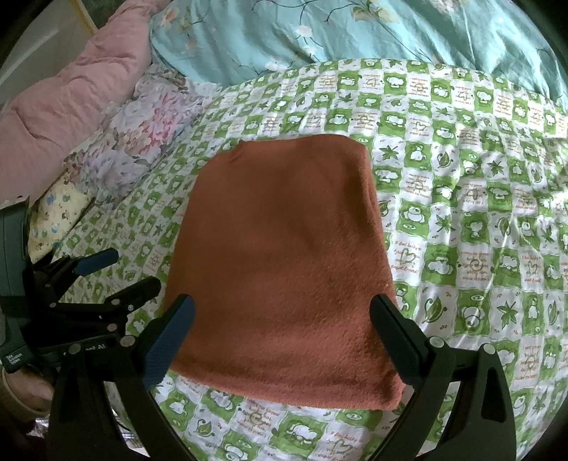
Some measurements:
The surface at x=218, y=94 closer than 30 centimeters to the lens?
No.
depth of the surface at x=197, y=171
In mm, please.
I'd say 374 millimeters.
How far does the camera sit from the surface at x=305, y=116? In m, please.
I'd say 0.313 meters.
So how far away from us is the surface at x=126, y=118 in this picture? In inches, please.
It's roughly 15.7 inches from the lens.
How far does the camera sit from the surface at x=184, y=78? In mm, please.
Approximately 450 millimeters.
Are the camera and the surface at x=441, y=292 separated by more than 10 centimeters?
Yes.
